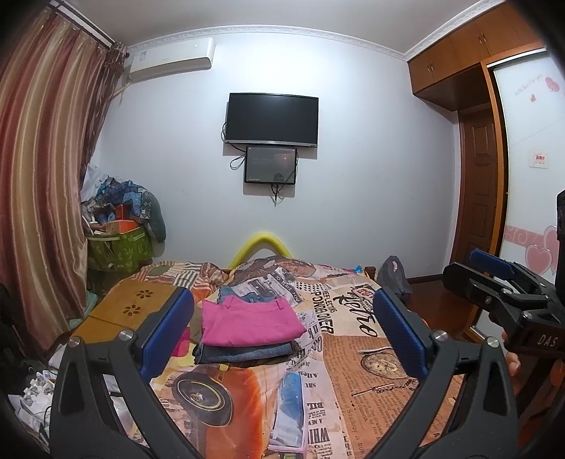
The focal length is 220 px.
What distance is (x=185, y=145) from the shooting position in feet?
5.21

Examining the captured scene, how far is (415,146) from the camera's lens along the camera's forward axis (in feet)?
5.79

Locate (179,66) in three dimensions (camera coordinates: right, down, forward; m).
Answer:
(-0.930, -1.435, 1.362)

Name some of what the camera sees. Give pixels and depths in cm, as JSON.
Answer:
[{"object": "bed", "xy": [370, 357], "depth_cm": 46.4}, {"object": "white air conditioner", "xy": [170, 58], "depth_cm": 127.0}, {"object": "pink pants", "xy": [249, 320], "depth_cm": 53.2}, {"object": "black TV", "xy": [272, 120], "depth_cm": 155.1}, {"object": "smaller screen", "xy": [270, 165], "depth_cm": 161.6}]

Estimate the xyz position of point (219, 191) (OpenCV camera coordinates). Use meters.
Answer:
(-0.523, -0.291, 1.690)

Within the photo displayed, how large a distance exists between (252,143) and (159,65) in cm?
121.0

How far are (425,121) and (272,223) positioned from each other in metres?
1.92

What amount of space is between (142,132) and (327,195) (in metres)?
1.76

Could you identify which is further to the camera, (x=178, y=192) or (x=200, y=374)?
(x=178, y=192)

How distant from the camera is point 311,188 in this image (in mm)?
1757

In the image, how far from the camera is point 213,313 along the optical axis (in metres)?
0.53

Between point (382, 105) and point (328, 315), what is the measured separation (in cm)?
193.0

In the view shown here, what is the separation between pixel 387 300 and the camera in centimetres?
11.6

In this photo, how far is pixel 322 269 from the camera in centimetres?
104.1

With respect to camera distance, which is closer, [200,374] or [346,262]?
[200,374]

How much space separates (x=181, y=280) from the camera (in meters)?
1.02

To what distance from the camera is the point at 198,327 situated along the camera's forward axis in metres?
0.58

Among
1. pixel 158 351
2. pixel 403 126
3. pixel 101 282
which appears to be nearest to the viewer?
pixel 158 351
